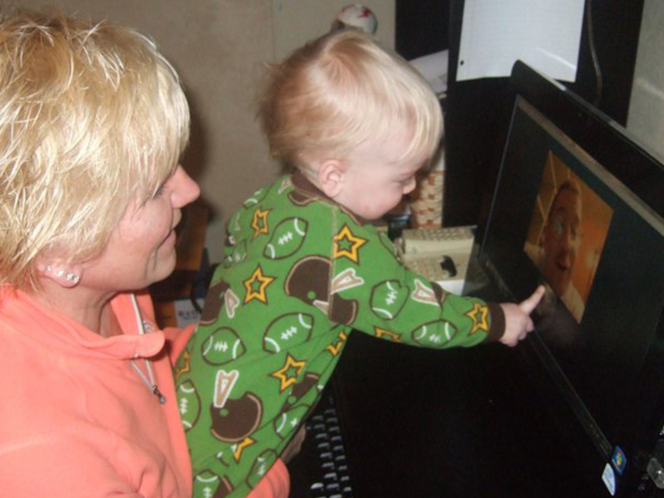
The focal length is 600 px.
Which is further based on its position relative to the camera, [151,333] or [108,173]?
[151,333]

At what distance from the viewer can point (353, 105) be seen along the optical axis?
852mm

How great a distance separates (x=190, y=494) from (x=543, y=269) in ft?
1.83

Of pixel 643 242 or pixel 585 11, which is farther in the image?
pixel 585 11

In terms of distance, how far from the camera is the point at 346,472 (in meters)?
0.85

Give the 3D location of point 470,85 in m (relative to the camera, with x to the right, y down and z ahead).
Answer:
(0.24, -0.29, 1.06)

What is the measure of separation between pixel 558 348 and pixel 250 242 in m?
0.46

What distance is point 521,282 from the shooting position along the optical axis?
878 millimetres

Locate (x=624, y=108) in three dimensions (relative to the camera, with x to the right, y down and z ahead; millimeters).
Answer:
(481, -230, 1007)

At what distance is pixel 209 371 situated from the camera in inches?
33.9

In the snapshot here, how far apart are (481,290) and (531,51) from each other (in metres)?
0.41

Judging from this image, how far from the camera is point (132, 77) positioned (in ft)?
1.92

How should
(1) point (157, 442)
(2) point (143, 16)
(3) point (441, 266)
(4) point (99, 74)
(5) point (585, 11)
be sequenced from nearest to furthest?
(4) point (99, 74) < (1) point (157, 442) < (5) point (585, 11) < (3) point (441, 266) < (2) point (143, 16)

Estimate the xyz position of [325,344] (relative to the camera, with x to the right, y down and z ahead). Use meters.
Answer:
(-0.01, 0.14, 0.90)

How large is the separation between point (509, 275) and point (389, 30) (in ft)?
3.07

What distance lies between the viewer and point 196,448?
841 mm

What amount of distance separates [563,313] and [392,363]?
0.34m

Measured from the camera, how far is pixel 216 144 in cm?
180

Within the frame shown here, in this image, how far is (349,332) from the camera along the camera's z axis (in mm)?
1019

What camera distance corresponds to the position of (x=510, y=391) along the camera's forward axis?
949 millimetres

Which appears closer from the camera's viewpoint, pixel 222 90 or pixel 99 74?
pixel 99 74

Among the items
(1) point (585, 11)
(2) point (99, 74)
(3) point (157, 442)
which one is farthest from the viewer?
(1) point (585, 11)

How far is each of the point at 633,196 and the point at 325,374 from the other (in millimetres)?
504
